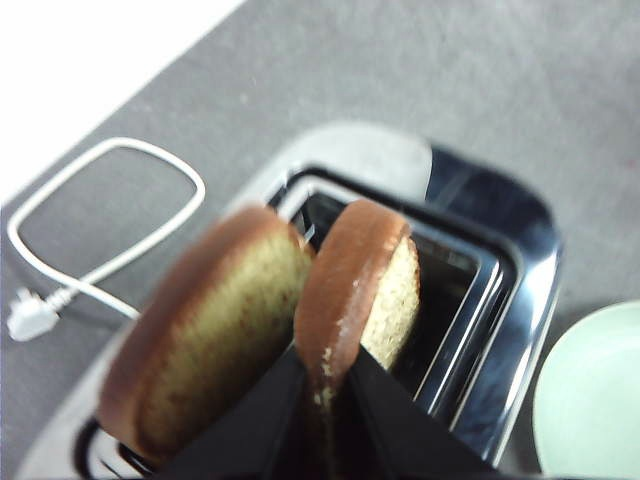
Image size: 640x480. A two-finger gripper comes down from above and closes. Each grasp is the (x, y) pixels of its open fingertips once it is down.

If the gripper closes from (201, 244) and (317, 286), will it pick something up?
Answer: Yes

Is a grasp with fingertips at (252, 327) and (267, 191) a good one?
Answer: No

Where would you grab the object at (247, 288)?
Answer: [[154, 275], [269, 375]]

